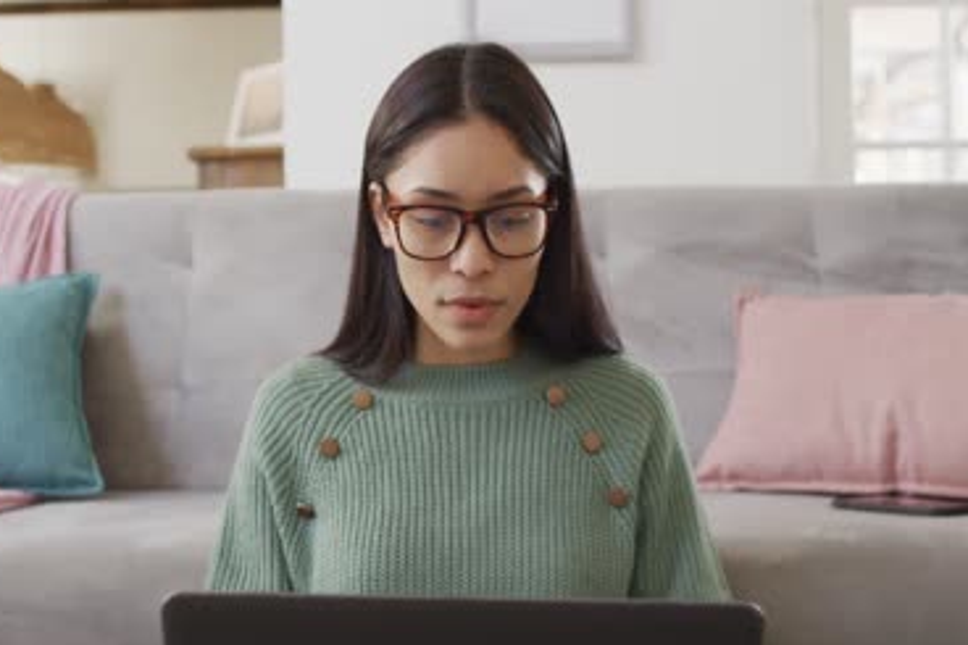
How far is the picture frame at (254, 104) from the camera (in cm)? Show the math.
Edges: (254, 66), (254, 145)
Real size ~ 18.1 cm
Size in pixels = 145 - 66 = 79 px
Focal length ~ 1370 px
Distance from the camera = focal length * real size / size in pixels = 1370 * 18.1 / 79 = 313.9 cm
